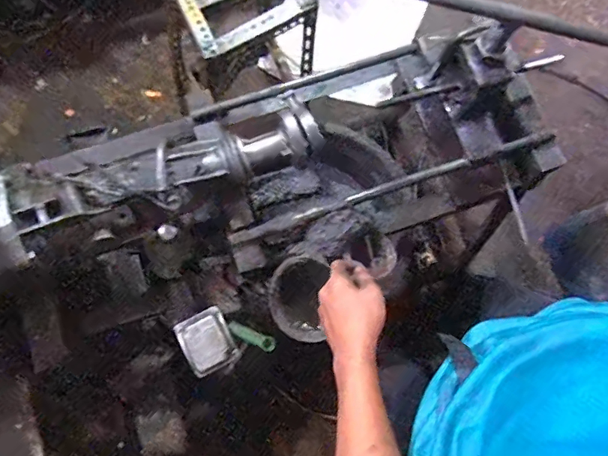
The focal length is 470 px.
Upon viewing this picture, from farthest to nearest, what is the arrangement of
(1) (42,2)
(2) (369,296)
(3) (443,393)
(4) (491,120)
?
(1) (42,2) > (4) (491,120) > (2) (369,296) > (3) (443,393)

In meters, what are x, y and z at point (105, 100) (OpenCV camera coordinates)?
(-0.596, -0.383, 1.414)

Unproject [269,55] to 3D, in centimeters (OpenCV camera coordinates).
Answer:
(-10.6, -53.1, 144.8)

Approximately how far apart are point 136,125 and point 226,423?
3.012 ft

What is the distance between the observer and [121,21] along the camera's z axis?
1.485m

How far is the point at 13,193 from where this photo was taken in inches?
24.04

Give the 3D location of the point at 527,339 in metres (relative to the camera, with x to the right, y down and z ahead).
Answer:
(0.201, 0.100, 0.425)

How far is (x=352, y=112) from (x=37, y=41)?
1026 millimetres

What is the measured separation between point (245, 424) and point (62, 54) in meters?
1.285

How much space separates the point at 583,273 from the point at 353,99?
80.0 cm

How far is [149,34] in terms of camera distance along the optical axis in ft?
4.888

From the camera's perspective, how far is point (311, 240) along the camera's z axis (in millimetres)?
699

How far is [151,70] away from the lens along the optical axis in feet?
5.046

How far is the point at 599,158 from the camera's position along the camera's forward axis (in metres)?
1.598

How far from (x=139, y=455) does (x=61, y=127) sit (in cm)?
107.6

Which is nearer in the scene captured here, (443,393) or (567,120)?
(443,393)

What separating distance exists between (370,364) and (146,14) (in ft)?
4.525

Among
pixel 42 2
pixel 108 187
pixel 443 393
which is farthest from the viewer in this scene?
pixel 42 2

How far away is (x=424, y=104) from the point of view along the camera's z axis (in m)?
0.783

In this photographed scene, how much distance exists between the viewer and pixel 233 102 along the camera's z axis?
0.739 m

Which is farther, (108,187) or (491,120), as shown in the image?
(491,120)

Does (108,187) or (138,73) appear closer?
(108,187)

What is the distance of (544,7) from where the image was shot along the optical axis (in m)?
1.568
